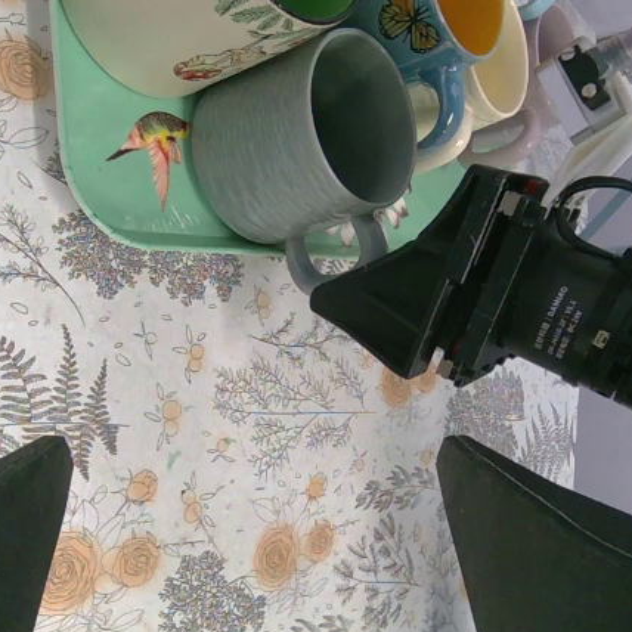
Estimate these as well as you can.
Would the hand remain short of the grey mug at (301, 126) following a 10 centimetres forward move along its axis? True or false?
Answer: True
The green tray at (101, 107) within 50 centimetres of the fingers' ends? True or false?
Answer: True
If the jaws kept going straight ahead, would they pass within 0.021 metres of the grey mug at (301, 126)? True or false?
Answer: False
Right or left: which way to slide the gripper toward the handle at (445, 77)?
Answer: Right
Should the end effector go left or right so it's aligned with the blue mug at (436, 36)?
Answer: Right
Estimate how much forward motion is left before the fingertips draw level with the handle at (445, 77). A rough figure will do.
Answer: 0.27 metres
